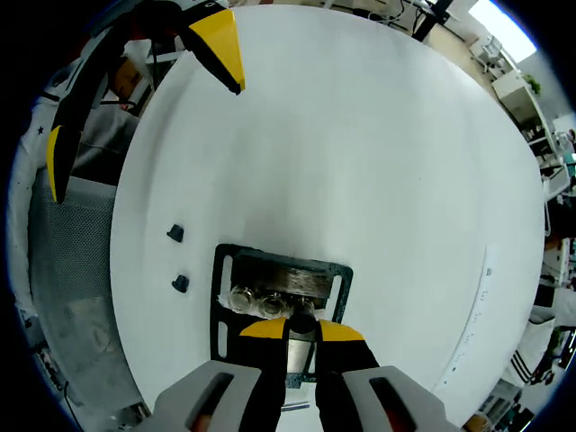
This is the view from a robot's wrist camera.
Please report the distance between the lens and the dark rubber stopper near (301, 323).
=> About 4.5 in
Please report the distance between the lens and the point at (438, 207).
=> About 7.7 in
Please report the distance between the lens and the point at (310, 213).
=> About 7.4 in
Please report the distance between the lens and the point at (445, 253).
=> About 7.7 in
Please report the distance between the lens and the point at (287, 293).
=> About 5.5 in
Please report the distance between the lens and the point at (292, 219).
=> About 7.4 in
